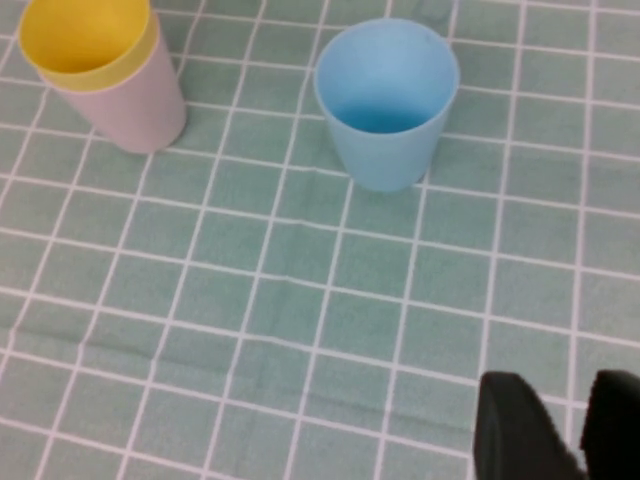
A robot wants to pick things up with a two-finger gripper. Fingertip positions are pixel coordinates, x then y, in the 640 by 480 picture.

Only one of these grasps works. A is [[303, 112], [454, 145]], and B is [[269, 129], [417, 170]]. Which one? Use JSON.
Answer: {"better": "A", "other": "slips"}

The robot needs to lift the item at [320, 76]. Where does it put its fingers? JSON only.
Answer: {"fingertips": [[308, 104], [464, 103]]}

